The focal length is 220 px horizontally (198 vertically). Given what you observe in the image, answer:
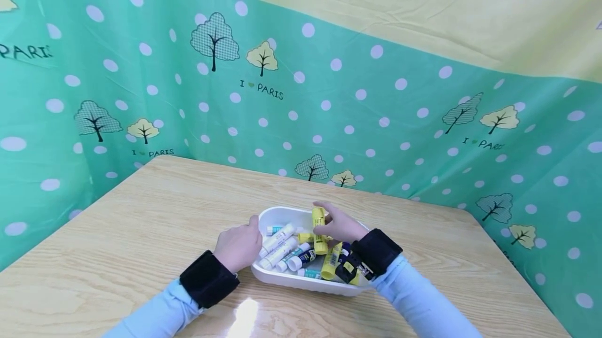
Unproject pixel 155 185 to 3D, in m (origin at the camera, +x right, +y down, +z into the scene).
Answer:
(-0.370, 0.045, 0.543)

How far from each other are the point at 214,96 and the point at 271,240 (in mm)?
411

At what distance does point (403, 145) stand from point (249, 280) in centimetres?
50.9

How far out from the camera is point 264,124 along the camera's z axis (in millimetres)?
596

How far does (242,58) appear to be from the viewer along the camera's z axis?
0.51 m

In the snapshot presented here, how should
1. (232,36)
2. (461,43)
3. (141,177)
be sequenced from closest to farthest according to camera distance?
1. (461,43)
2. (232,36)
3. (141,177)

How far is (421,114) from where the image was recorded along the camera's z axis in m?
0.53

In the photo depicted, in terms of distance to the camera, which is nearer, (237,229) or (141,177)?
(237,229)

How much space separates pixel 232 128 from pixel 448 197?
2.291 ft

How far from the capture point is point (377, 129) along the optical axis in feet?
1.89

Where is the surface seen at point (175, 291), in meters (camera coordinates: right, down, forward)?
(-0.162, 0.171, 0.276)

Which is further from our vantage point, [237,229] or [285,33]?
[285,33]

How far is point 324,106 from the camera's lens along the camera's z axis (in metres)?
0.56

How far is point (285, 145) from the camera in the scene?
62.3cm

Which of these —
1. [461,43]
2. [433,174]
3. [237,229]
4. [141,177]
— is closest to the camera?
[237,229]

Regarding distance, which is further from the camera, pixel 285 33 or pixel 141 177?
pixel 141 177

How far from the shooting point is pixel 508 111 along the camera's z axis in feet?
1.74

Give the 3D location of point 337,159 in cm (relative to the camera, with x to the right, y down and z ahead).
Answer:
(9.7, -3.0, 64.0)

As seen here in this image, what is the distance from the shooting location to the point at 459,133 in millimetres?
589

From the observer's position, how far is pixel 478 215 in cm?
70.1

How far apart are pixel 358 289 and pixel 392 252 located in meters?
0.12

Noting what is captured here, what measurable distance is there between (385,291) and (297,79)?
484 millimetres

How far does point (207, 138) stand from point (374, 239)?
0.53m
